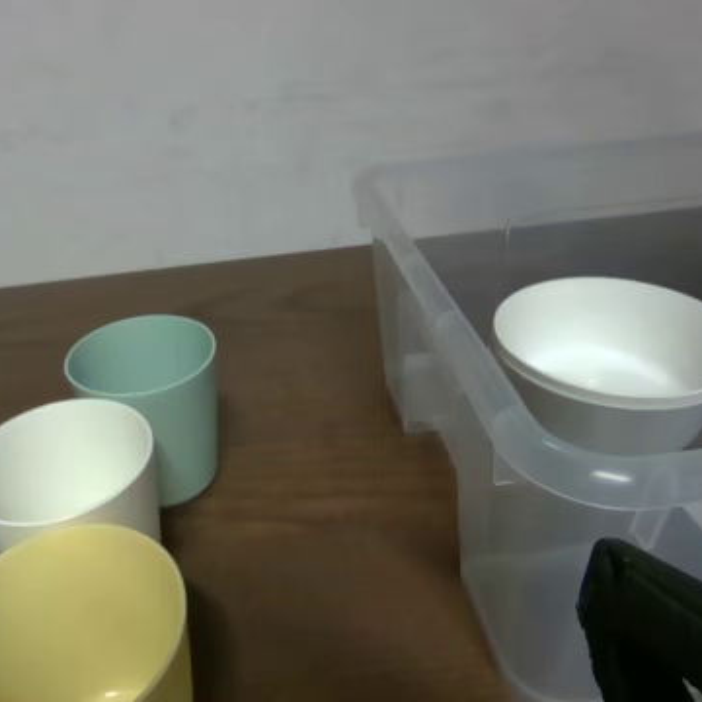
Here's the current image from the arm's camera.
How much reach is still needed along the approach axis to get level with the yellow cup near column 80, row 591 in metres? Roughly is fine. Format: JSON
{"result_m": 0.09}
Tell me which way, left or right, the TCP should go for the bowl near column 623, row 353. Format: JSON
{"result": "right"}
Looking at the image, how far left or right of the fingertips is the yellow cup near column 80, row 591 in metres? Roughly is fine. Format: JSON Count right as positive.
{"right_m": -0.07}
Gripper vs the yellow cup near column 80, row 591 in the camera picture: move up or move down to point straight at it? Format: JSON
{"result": "down"}
